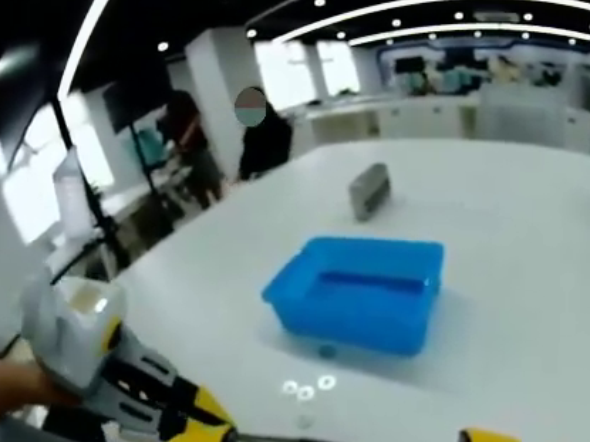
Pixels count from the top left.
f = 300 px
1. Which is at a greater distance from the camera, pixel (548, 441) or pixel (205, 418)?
pixel (205, 418)
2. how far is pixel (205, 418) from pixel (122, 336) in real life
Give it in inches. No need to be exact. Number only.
4
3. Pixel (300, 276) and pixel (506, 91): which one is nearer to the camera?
pixel (300, 276)
